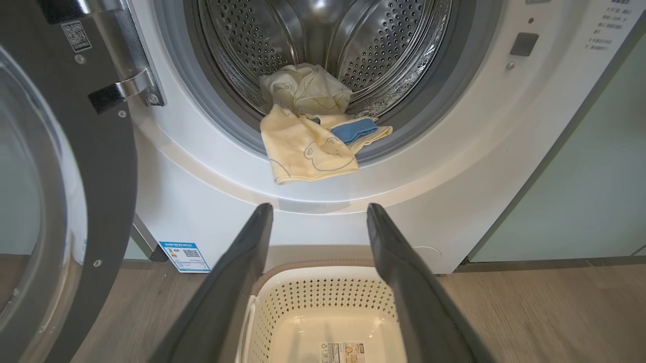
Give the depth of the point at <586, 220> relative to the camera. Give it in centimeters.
42.3 cm, roughly.
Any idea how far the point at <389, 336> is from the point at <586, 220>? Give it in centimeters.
They're about 42.0 cm apart.
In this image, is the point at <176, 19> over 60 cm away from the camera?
No.
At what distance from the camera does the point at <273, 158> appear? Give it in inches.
It's 12.1 in away.
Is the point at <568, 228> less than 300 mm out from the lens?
No.
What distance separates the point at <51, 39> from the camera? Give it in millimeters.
Close to 168 mm.
